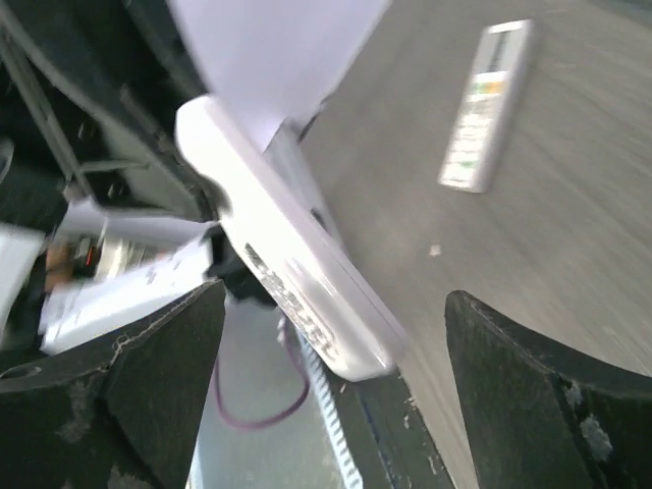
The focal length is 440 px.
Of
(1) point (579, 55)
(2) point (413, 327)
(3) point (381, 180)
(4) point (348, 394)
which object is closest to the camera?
(1) point (579, 55)

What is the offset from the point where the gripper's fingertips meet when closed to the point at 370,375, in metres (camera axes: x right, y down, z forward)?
(0.015, 0.033, 0.019)

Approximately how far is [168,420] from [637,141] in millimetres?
333

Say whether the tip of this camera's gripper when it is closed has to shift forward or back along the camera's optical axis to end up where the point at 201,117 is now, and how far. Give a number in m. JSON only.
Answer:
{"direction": "forward", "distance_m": 0.025}

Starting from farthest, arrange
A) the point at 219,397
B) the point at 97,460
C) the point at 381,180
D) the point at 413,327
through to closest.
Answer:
the point at 219,397 > the point at 381,180 > the point at 413,327 > the point at 97,460

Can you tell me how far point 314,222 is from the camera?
0.172 metres

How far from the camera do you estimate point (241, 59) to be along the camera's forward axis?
635mm

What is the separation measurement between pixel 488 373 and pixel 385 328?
62 millimetres

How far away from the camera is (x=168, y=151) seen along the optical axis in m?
0.179

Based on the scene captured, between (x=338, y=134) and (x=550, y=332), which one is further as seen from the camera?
(x=338, y=134)

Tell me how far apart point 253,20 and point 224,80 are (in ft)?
0.319

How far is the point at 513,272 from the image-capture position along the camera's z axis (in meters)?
0.348

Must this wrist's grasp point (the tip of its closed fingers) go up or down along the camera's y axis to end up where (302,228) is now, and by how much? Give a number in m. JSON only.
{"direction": "up", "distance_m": 0.023}

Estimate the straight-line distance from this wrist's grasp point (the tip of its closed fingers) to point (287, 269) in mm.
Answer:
26

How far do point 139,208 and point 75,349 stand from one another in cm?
12.8

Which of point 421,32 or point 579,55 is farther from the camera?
point 421,32

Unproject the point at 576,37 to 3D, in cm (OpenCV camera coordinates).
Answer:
(20.0, -16.6, 34.2)

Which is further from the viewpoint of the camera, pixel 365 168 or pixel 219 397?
pixel 219 397

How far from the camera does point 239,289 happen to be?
1.465ft

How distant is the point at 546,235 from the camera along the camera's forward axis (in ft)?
1.087

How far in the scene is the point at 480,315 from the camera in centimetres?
11.1

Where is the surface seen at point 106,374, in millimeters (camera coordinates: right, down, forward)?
(-38, 23, 78)

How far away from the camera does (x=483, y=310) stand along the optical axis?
114 mm

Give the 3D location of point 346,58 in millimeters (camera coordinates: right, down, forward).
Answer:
(30, -261, 618)

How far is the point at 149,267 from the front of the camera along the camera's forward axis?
0.473 m

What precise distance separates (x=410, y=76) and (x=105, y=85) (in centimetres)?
38.7

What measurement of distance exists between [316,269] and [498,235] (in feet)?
0.827
